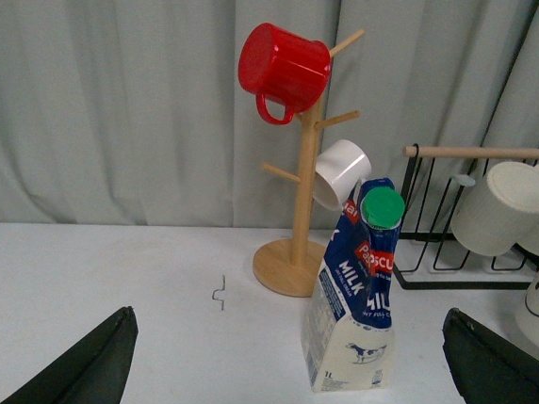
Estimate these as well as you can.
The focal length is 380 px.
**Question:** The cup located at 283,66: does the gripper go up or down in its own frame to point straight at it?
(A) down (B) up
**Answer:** B

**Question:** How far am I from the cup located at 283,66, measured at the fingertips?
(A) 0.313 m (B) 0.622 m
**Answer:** A

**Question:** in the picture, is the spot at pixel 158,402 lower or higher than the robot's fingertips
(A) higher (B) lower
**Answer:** B

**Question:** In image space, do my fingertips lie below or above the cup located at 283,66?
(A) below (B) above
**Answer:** A

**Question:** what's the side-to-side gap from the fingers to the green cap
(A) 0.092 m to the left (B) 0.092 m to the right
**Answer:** B

